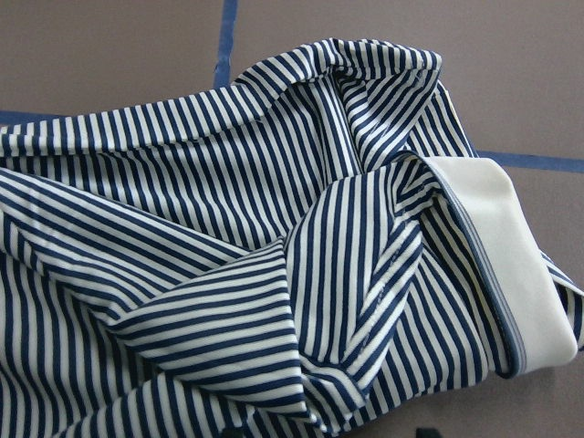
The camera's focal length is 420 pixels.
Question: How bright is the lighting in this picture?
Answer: Fairly dim and soft

Question: Give the range difference of the spot at (335,120) relative to the spot at (493,291). Reply in plain English.
Answer: It's 4.5 cm deeper.

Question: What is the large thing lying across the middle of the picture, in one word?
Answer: Shirt

Question: Between the spot at (391,79) and the shirt located at (228,274), which is at greater depth? Reply in plain English.
Answer: The more distant is the spot at (391,79).

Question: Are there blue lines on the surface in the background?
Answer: Yes, blue lines cross the brownish-grey surface.

Question: Depth reading at the collar located at (512,265)? Reply in plain English.
Answer: Looks like 19.4 cm.

Question: Work out how far the spot at (147,386) is from the camera's viewpoint. Reply in plain English.
Answer: Maybe 17.8 cm.

